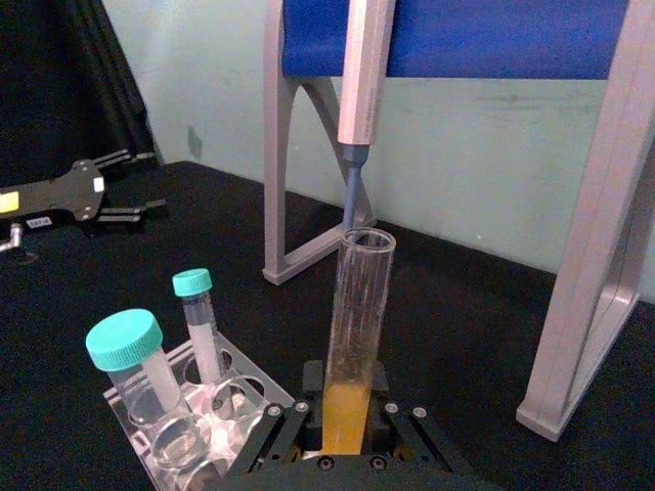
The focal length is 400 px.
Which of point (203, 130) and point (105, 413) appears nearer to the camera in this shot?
point (105, 413)

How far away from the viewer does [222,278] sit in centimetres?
46.3

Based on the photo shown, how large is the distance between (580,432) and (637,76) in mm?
209

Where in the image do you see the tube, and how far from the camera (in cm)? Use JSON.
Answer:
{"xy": [361, 306], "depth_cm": 12.3}

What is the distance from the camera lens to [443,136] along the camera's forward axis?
41.7cm

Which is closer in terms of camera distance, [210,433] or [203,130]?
[210,433]

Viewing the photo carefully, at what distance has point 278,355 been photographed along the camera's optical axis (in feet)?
1.137

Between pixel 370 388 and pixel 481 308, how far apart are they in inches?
9.99

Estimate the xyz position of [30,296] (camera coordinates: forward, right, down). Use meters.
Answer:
(0.483, -0.357, 0.061)

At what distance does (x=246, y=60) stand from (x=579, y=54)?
50.9 cm

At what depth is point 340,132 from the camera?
285 millimetres

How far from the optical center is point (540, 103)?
1.113ft

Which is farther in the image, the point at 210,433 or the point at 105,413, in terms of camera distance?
the point at 105,413

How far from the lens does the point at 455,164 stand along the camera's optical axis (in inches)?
16.60

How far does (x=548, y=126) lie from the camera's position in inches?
13.49

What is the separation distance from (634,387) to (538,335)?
6.9 centimetres

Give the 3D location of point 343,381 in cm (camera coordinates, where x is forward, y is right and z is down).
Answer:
(13.6, 0.6, 4.6)

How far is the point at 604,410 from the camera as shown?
26.2cm
